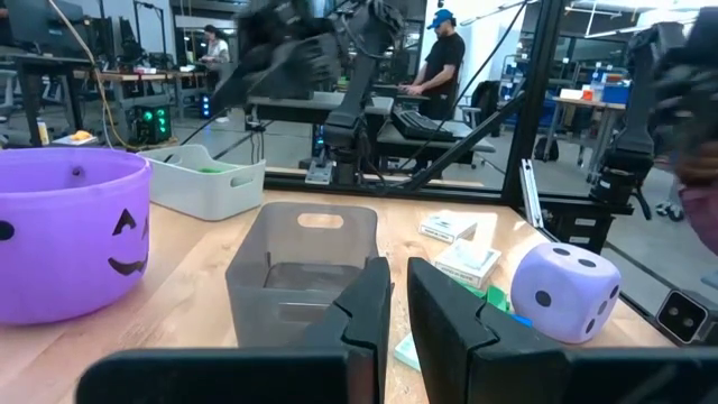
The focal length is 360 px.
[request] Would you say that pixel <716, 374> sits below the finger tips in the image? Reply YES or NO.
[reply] YES
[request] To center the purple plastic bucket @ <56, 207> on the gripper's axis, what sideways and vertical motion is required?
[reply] left 25 cm, down 4 cm
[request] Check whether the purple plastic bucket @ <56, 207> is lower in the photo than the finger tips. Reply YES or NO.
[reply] NO
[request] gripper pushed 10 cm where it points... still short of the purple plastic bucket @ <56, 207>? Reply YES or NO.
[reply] YES
